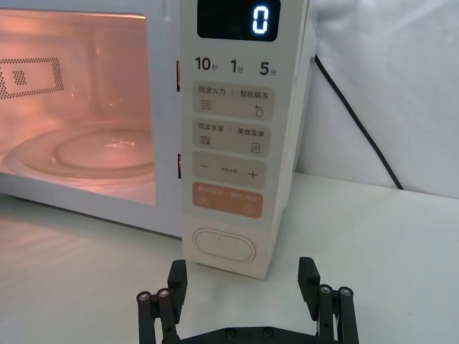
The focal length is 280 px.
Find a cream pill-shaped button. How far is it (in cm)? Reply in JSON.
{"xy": [224, 247], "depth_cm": 25.2}
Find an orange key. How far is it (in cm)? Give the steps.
Pixel: (227, 203)
Opposite edges: (192, 192), (262, 206)
Size in pixels = sqrt((262 - 192)**2 + (206 - 192)**2) = 71 px
Actual size ~ 5.9 cm
Depth = focal length * actual size / size in pixels = 280 * 5.9 / 71 = 23.3 cm
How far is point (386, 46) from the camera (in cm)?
40.0
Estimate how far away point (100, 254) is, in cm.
29.2
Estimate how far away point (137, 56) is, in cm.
50.6
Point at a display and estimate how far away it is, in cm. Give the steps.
Pixel: (238, 18)
Opposite edges: (197, 20), (278, 20)
Size in pixels = 278 - 197 = 81 px
Actual size ~ 5.3 cm
Depth = focal length * actual size / size in pixels = 280 * 5.3 / 81 = 18.3 cm
